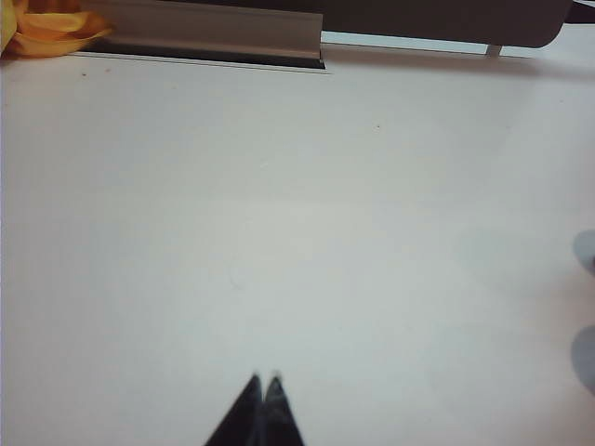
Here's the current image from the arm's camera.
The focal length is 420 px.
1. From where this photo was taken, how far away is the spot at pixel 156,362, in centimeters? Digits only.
22.3
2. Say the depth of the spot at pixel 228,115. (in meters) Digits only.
0.464
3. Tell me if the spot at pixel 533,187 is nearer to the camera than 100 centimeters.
yes
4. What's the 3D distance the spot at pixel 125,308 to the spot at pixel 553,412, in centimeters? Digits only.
24.1
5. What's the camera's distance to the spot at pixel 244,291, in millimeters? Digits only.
267
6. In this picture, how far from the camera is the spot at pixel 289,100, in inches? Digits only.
20.1
